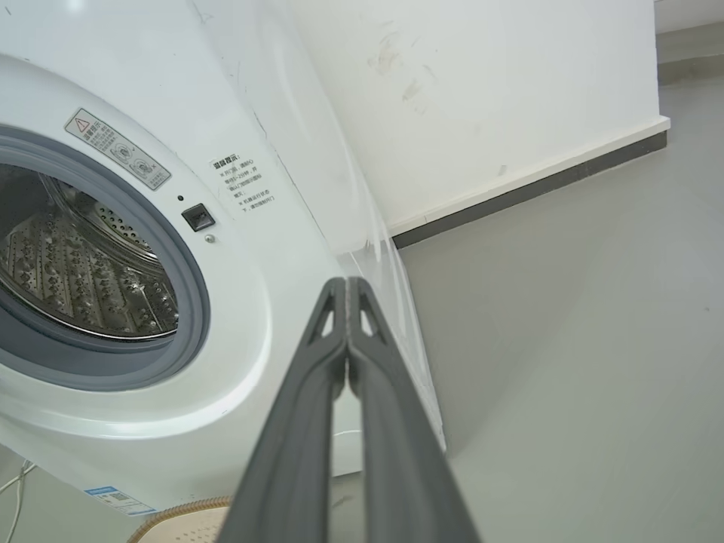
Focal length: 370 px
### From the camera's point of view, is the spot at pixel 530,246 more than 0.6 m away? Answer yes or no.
yes

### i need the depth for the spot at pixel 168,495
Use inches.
The spot at pixel 168,495 sits about 24.5 in away.

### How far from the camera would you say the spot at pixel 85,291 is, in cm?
Depth: 64.6 cm.

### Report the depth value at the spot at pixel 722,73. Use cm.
104.0 cm.

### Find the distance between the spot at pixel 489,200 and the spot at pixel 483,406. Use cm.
I'd say 54.3 cm.

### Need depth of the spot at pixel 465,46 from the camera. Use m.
About 0.762 m.

